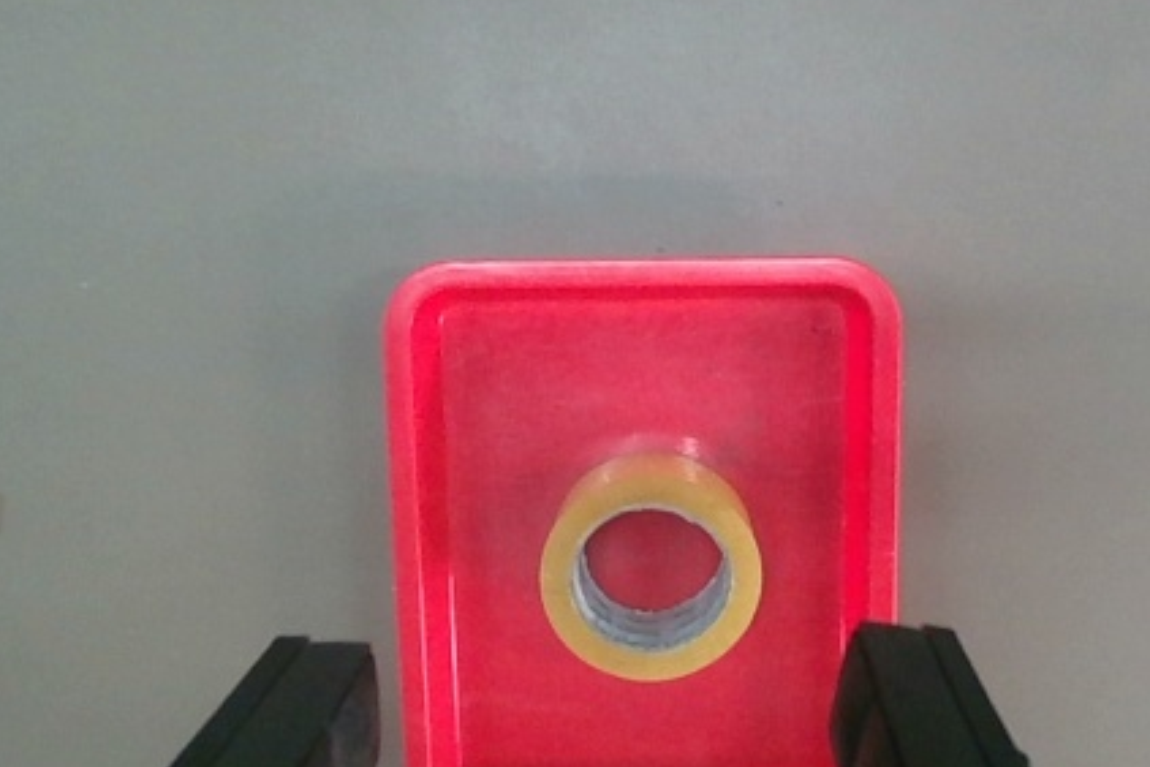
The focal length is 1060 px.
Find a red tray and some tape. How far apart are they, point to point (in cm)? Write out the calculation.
Red tray: at (531, 371), depth ≈ 56.9 cm
Tape: at (629, 643), depth ≈ 54.4 cm
Offset across the image ≈ 15.0 cm
Depth offset = 56.9 − 54.4 = 2.5 cm
Distance = √(offset across the image² + depth offset²) = √(15.0² + 2.5²) = 15.2 cm
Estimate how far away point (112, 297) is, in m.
0.563
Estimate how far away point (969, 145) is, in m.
0.555
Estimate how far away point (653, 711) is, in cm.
59.4
